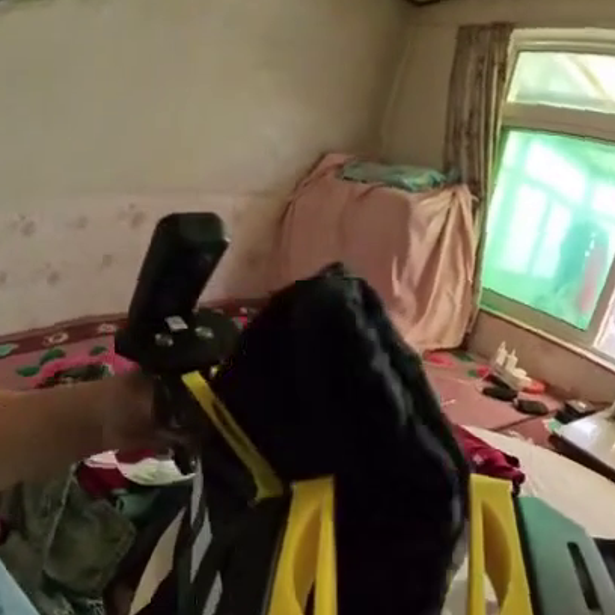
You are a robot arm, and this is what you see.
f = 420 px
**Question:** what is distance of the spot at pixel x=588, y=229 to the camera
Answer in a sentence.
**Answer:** The estimated depth of the spot at pixel x=588, y=229 from the camera is 63.8 inches.

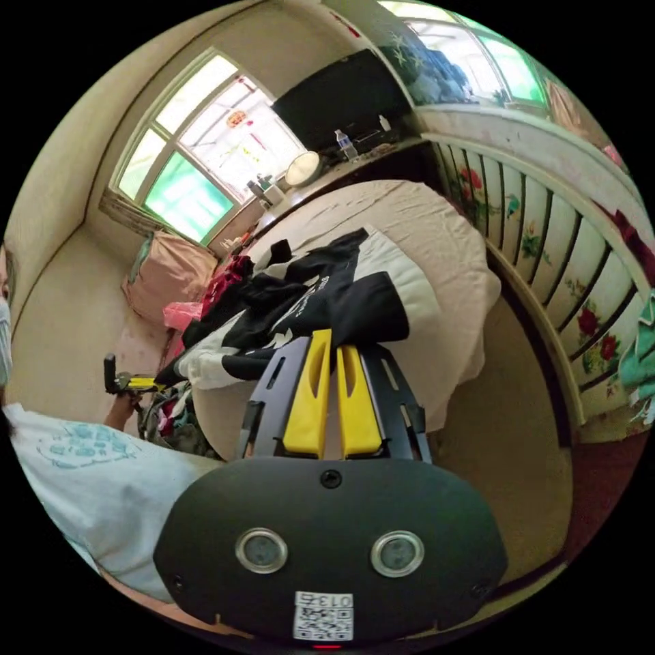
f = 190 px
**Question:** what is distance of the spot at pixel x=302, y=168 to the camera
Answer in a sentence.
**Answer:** The estimated depth of the spot at pixel x=302, y=168 from the camera is 39.1 inches.

